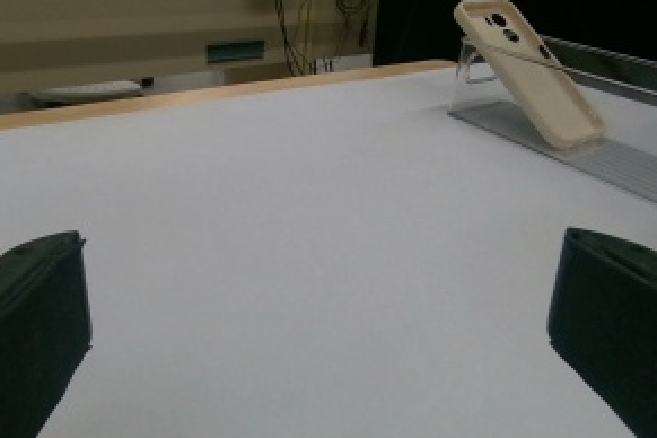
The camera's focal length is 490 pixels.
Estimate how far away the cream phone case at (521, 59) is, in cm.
47.6
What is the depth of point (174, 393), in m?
0.19
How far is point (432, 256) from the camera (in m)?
0.28
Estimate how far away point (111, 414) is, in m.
0.18
